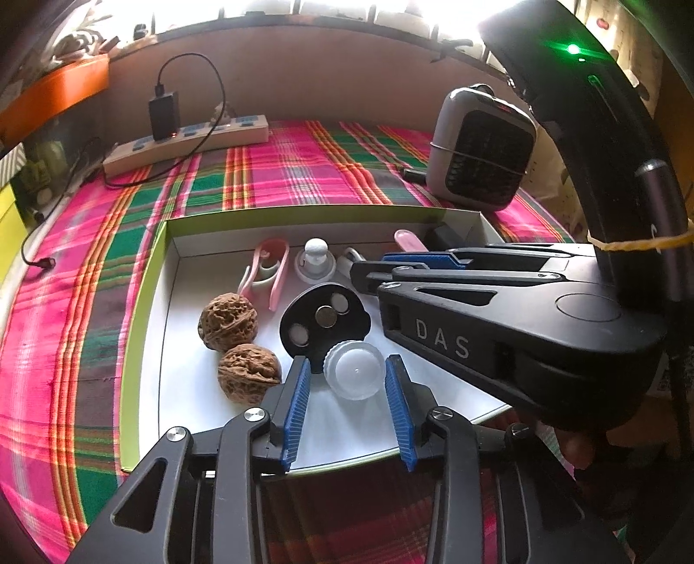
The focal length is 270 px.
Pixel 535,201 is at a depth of 37.1 cm.
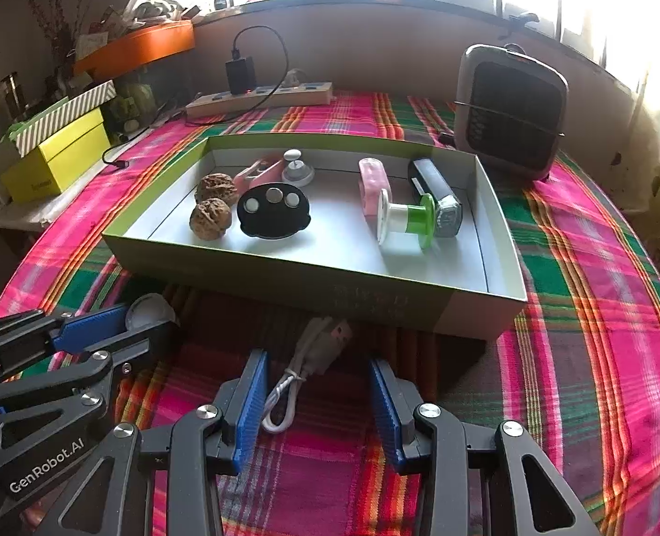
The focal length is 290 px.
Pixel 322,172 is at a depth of 23.4 cm.
